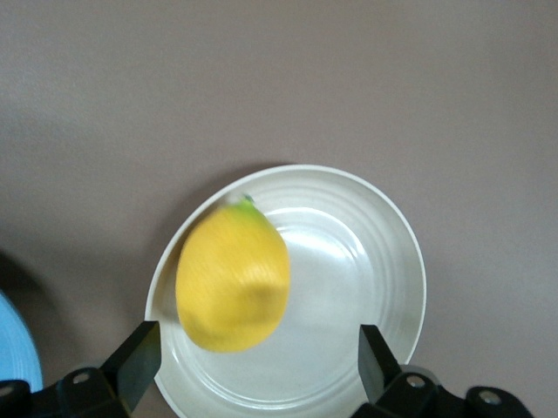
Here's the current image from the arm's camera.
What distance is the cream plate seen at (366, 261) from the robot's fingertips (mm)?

approx 116 mm

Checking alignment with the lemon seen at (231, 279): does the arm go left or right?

My answer: left.

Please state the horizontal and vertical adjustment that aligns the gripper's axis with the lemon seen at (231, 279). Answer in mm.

Shift 15 mm to the left and 28 mm up.

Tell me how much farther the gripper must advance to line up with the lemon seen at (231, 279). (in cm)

The lemon seen at (231, 279): 1.0 cm.

